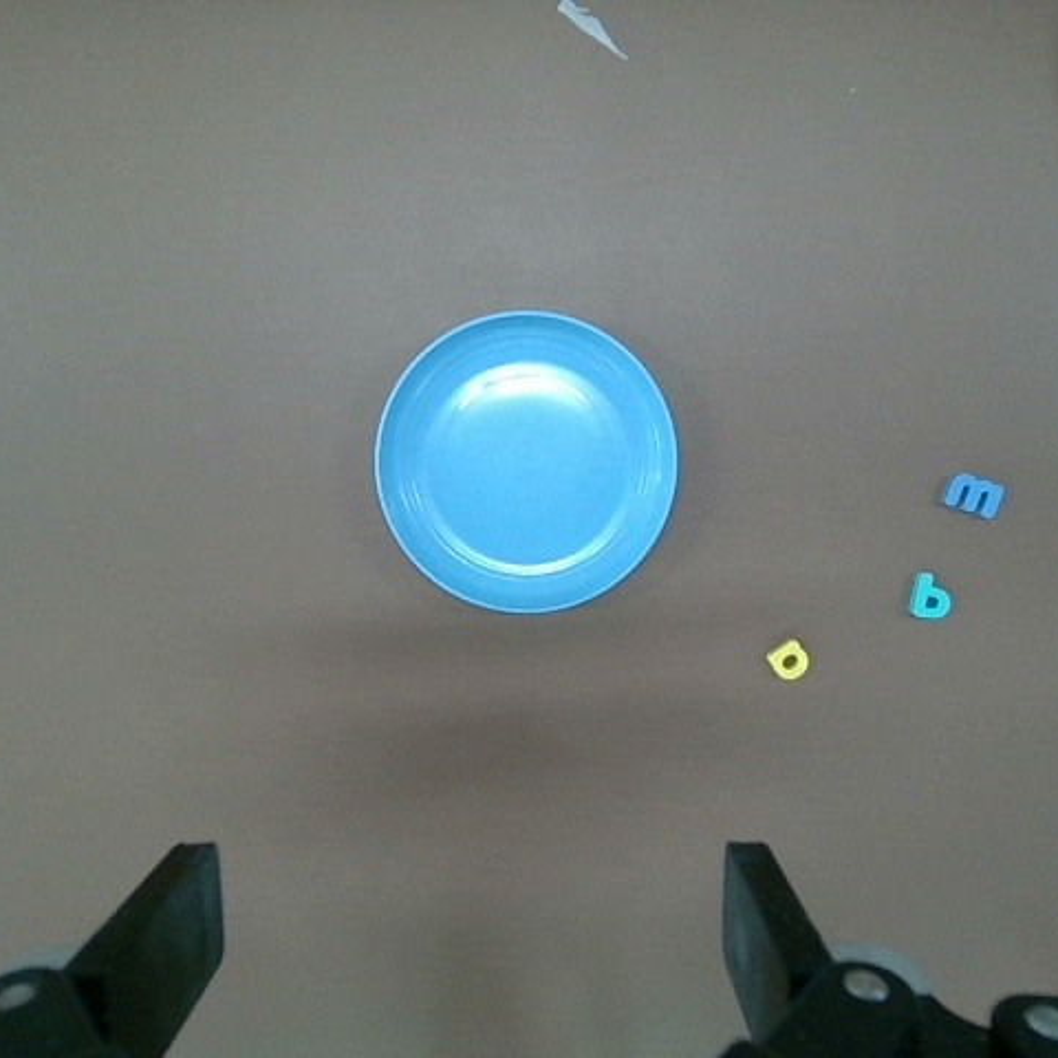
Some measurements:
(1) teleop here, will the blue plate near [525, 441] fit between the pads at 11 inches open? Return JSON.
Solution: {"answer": true}
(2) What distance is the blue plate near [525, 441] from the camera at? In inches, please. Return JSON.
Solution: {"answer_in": 22.6}
